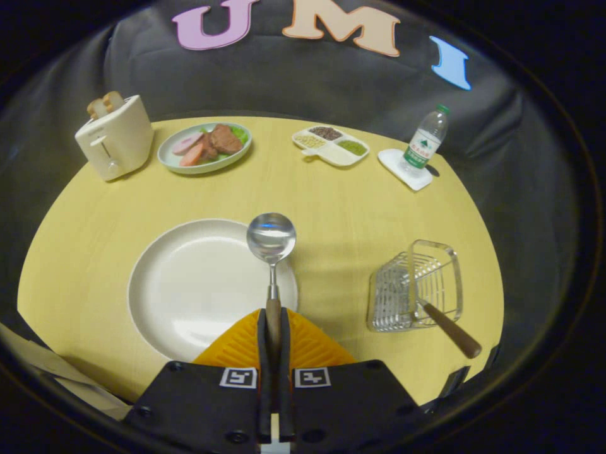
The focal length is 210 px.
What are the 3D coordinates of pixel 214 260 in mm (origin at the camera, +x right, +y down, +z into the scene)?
(-117, 51, 256)

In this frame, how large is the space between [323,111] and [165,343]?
2.476 ft

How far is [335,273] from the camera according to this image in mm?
284

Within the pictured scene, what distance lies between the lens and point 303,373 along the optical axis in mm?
62

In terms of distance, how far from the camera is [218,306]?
22.3 centimetres

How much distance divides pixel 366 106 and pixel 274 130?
318mm

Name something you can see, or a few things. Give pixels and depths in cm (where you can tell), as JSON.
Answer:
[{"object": "wooden-handled fork", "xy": [451, 331]}, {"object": "clear wire cutlery holder", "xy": [415, 287]}, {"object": "cream toaster", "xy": [115, 138], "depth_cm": 23.9}, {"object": "divided white dish", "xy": [330, 145], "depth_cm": 45.8}, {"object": "yellow table", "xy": [76, 240]}, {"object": "plastic bottle", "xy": [425, 142], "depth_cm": 35.8}]

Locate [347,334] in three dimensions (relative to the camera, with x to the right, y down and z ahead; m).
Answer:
(0.063, 0.159, 0.233)

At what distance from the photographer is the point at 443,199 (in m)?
0.429

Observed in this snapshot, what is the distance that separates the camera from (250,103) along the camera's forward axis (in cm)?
55.2

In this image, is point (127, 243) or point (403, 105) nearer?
point (127, 243)

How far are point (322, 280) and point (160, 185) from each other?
0.364 metres

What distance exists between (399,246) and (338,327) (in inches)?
7.32

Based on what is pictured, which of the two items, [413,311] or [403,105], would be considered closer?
[413,311]

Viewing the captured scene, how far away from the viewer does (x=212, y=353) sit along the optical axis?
2.97 inches

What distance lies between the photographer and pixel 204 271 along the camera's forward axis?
24.5 cm

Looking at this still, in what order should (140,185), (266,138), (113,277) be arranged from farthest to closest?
(266,138) → (140,185) → (113,277)

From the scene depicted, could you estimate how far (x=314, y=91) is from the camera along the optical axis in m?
0.506
